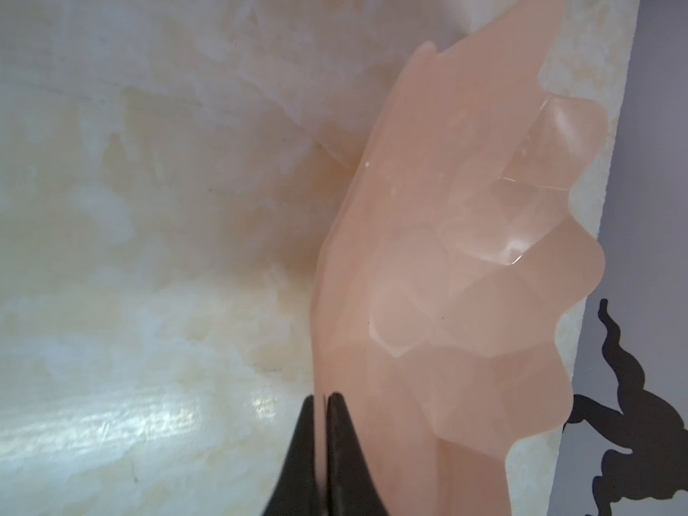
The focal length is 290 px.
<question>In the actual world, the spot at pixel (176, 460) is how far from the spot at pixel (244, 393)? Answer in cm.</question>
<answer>4.2 cm.</answer>
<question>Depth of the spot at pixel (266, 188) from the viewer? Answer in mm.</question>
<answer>147 mm.</answer>
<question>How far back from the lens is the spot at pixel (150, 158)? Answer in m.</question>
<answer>0.120 m.</answer>
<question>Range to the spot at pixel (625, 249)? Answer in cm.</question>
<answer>37.7 cm.</answer>
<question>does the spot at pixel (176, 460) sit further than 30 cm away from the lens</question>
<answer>No.</answer>
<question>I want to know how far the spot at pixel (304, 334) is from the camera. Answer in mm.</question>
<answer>167 mm.</answer>
